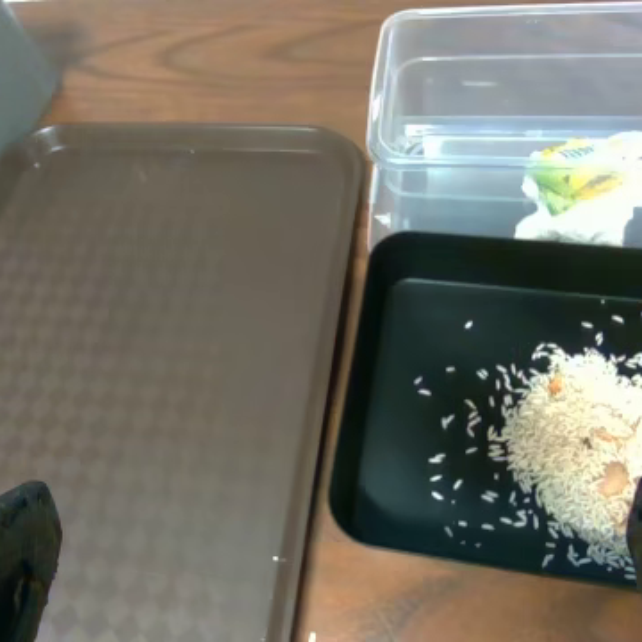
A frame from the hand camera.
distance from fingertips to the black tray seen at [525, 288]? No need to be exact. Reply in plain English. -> Around 31 cm to the black tray seen at [525, 288].
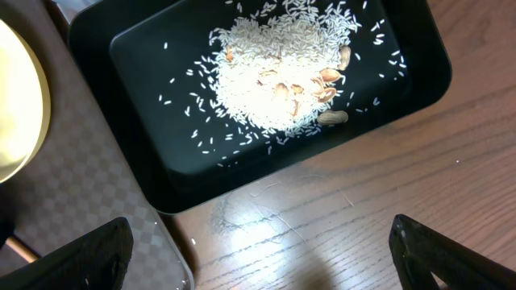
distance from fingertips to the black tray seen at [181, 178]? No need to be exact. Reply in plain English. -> Around 19 cm to the black tray.
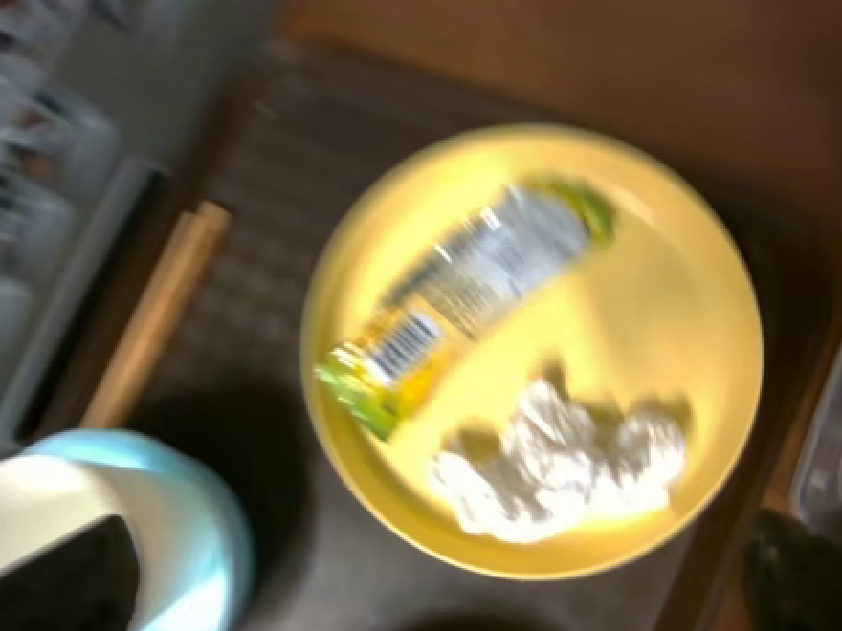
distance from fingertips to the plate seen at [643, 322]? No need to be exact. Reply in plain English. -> Around 20 cm to the plate seen at [643, 322].
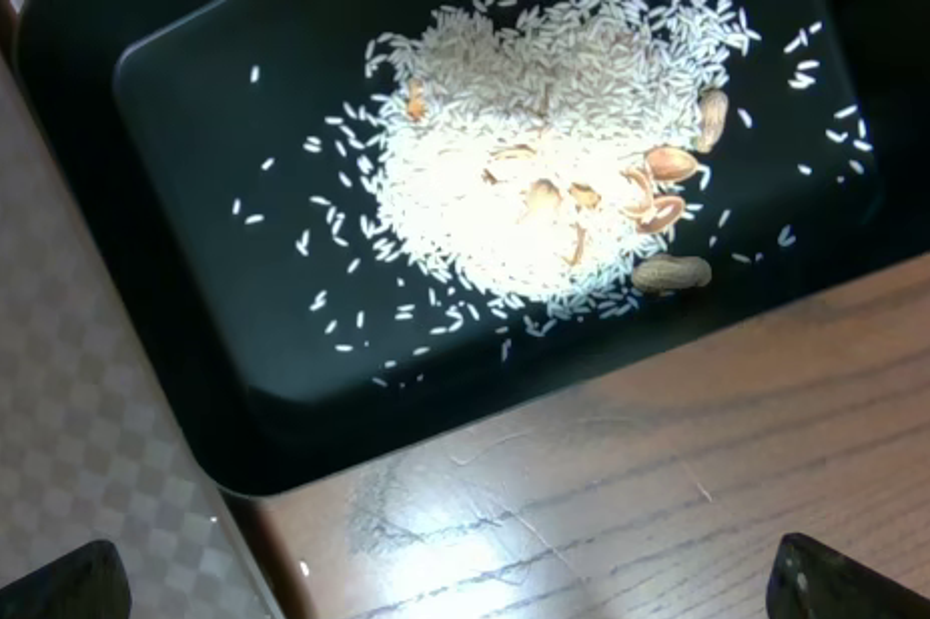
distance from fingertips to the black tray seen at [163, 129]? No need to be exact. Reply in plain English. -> Around 23 cm to the black tray.
